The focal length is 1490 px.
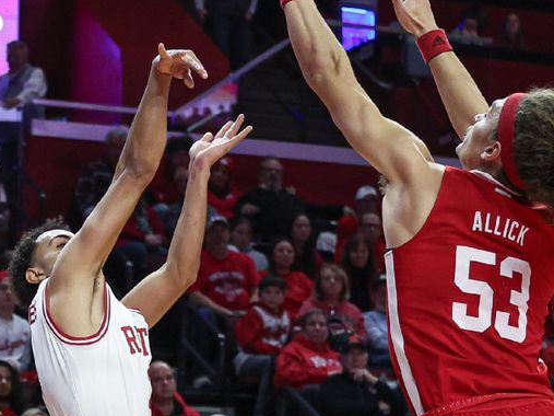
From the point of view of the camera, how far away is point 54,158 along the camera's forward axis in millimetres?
16109

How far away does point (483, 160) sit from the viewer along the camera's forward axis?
485cm

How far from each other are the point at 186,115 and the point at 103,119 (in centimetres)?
100

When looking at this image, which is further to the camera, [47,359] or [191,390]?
[191,390]

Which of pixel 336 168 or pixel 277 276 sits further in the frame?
pixel 336 168

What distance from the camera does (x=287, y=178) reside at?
16833 millimetres

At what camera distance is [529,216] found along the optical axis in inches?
189

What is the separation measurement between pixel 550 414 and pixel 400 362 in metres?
0.50

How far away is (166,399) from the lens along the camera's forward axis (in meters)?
11.5

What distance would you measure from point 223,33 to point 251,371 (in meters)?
6.09

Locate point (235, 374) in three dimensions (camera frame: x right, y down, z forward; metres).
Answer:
(-0.37, 1.47, 13.09)

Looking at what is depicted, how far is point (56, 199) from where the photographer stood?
52.7 ft

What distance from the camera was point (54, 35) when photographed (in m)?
18.4

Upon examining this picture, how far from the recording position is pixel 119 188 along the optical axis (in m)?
5.45

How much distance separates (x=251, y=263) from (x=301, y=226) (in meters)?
0.85

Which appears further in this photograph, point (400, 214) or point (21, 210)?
point (21, 210)

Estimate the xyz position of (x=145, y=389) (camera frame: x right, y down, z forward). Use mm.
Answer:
(-478, 659, 5431)

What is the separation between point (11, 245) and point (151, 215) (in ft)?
4.50

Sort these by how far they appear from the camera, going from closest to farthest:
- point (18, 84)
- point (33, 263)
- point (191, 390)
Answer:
point (33, 263) < point (191, 390) < point (18, 84)

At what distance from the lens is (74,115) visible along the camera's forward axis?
53.1ft

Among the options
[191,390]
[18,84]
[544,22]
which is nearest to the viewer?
[191,390]

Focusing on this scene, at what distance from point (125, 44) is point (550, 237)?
13363 millimetres

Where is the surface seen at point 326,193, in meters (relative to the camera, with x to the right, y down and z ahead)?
(0.56, -0.17, 16.81)
